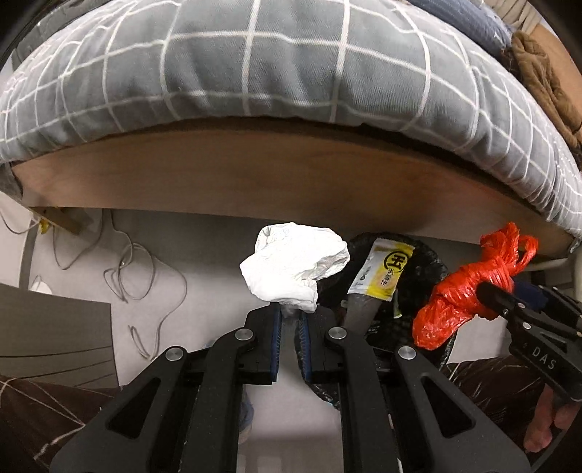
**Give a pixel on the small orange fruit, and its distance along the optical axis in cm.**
The camera can't see the small orange fruit from here.

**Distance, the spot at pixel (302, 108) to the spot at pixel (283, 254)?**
7.8 centimeters.

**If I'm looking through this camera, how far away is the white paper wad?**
9.5 centimeters.

